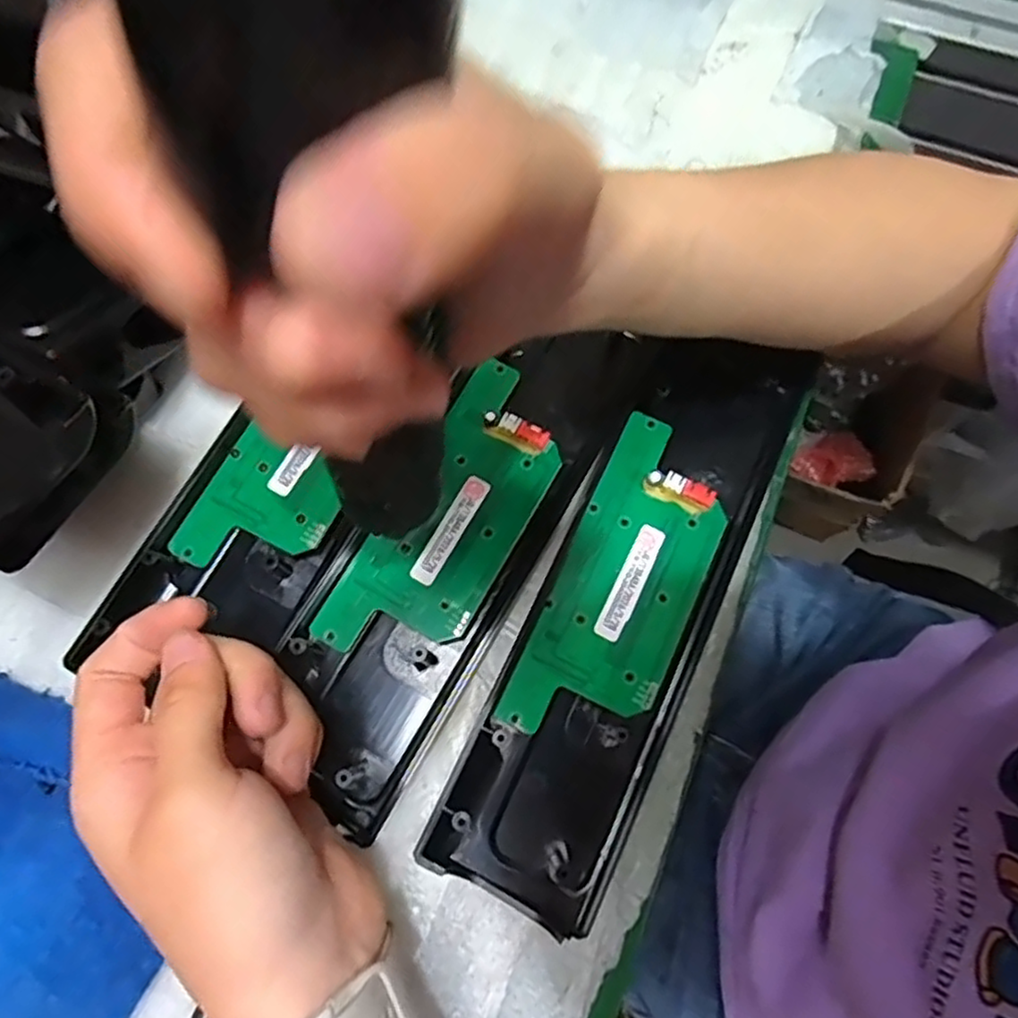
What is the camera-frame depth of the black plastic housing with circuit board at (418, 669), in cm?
27.5
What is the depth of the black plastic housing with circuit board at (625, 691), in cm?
27.1
